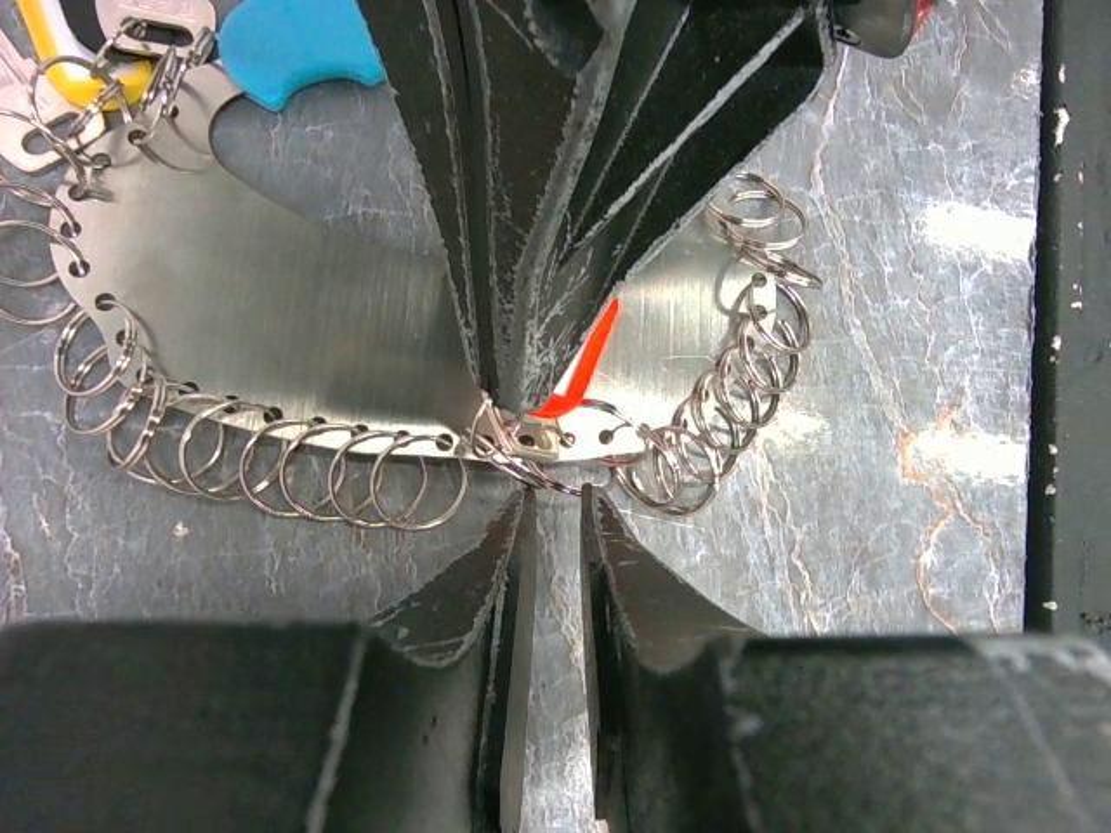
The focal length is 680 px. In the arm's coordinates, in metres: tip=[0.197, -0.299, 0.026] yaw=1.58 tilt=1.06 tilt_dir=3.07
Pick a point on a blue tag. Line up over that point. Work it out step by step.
Blue tag: pixel (283, 47)
Spot straight below the gripper: (549, 507)
Offset right in the picture ≈ -0.067 m
Offset up in the picture ≈ 0.112 m
Picture right, in the arm's axes = (cos(yaw), sin(yaw)) = (cos(1.58), sin(1.58)) = (-0.009, 1.000)
Picture up, in the arm's axes = (-sin(yaw), cos(yaw)) = (-1.000, -0.009)
Move = offset right × picture right + offset up × picture up = -0.067 × (-0.009, 1.000) + 0.112 × (-1.000, -0.009) = (-0.111, -0.068) m
New position = tip + move = (0.197, -0.299) + (-0.111, -0.068) = (0.086, -0.367) m
Distance to move = √((-0.111)² + (-0.068)²) = 0.130 m
Lined up to begin with (within 0.02 m)? 0.130 ≥ 0.02, so no
